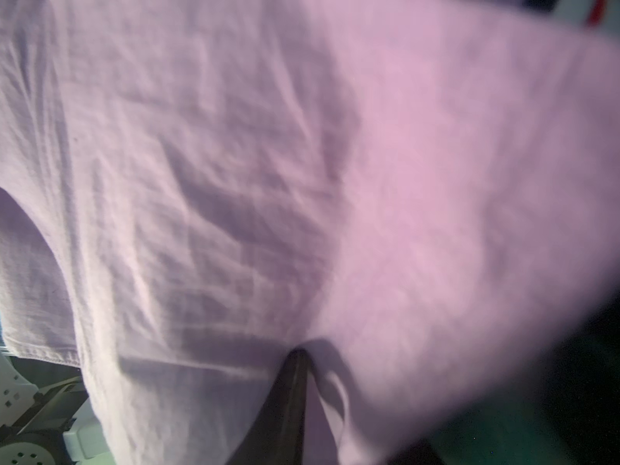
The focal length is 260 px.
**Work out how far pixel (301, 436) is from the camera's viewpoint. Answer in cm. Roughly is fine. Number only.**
7

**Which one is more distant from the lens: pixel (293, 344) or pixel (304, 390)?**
pixel (293, 344)

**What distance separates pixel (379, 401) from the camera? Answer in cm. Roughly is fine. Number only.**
7

